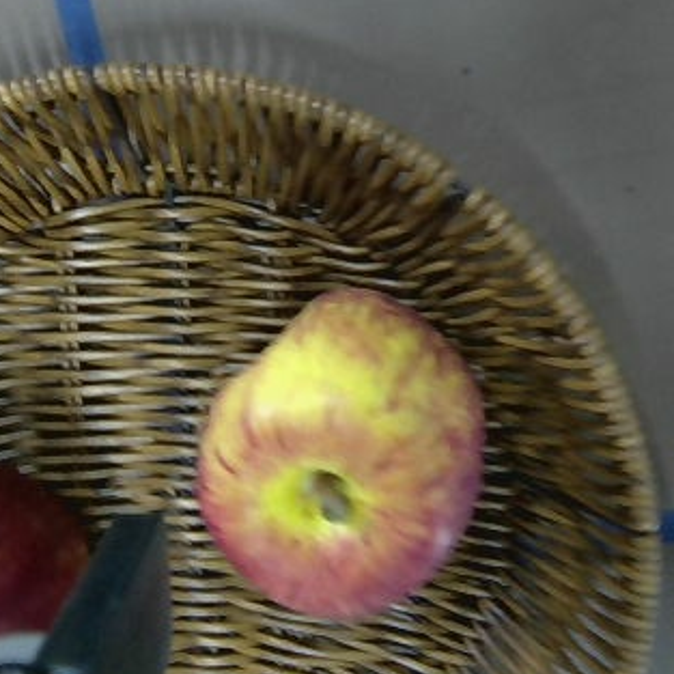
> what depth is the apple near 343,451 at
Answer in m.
Estimated at 0.215 m.
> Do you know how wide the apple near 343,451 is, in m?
I'd say 0.070 m.
